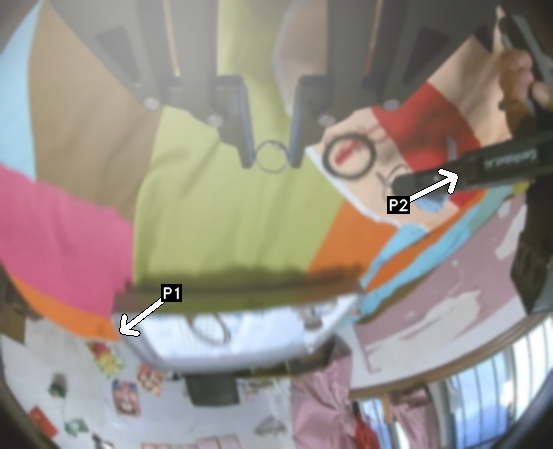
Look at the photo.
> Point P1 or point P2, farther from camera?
Point P1
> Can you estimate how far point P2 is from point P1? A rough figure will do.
36cm
